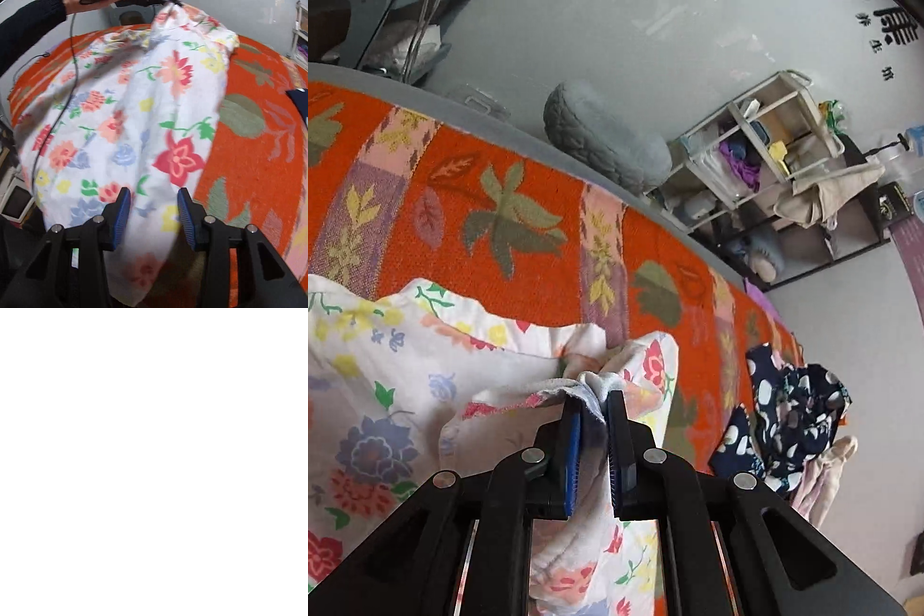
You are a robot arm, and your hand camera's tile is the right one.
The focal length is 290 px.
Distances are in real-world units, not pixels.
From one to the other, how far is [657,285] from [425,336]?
28.5 cm

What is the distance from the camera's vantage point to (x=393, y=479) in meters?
0.120

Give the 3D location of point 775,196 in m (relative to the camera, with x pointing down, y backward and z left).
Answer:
(-0.415, -0.915, -0.593)

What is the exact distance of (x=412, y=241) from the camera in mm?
195

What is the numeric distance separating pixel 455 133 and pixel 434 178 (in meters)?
0.074

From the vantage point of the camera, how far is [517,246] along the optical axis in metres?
0.261

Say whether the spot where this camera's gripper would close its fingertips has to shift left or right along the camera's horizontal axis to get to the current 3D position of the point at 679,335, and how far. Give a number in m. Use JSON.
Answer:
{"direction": "right", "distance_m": 0.093}

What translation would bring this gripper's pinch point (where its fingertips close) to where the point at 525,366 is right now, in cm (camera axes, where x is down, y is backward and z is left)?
(0.3, -8.2, 6.0)

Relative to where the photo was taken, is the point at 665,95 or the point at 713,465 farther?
the point at 665,95

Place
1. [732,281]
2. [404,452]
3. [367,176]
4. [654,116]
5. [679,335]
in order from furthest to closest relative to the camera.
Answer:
[654,116] → [732,281] → [679,335] → [367,176] → [404,452]

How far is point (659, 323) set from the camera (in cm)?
36.1

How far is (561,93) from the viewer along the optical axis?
0.510 meters

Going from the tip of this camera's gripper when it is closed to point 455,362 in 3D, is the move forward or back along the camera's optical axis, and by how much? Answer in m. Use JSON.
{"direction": "forward", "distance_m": 0.041}

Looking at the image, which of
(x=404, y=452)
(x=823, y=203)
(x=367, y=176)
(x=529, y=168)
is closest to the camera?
(x=404, y=452)

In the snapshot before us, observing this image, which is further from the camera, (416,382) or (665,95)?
(665,95)

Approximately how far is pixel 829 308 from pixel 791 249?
1.365 ft

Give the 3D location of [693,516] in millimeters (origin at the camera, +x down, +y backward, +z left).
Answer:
(47, -53, -19)

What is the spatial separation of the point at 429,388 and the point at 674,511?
0.165 m

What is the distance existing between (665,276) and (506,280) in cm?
22.2

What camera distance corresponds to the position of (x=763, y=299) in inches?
25.14

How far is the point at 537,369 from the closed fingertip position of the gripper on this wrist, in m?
0.104

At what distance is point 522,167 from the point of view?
28.8 centimetres

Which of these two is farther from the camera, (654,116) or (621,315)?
(654,116)

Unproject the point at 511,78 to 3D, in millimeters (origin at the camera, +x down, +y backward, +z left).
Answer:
(-806, -739, 343)

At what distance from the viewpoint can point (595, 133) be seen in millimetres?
527

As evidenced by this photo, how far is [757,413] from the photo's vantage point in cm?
44.9

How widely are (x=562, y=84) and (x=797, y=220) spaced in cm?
84.6
